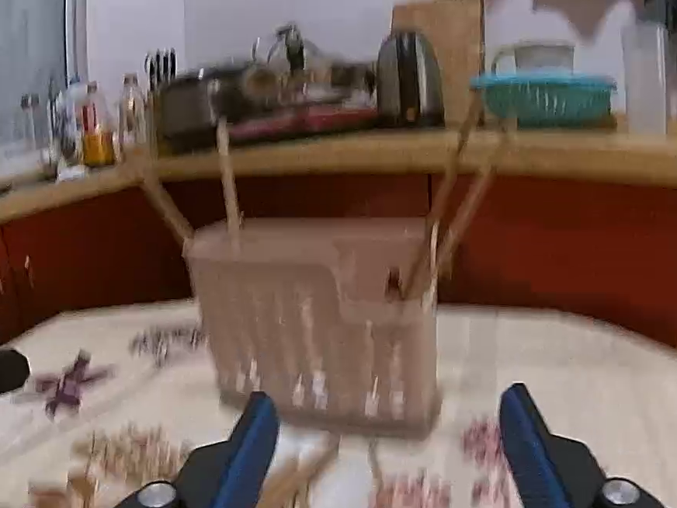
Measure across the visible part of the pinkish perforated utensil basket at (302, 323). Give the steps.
Actual size ≈ 15.4 cm
Edges: (312, 220), (312, 423)
Size in pixels = 423 - 220 = 203 px
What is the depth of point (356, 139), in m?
0.878
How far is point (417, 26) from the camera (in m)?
1.103
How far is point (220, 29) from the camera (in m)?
1.480
